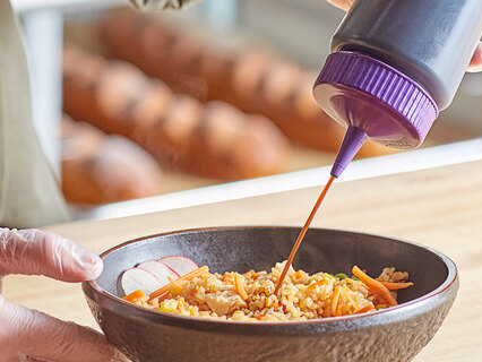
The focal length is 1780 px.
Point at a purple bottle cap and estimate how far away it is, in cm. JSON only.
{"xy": [372, 102], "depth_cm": 83.2}
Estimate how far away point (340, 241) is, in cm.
93.6
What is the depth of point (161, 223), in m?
1.149
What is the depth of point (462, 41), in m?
0.858
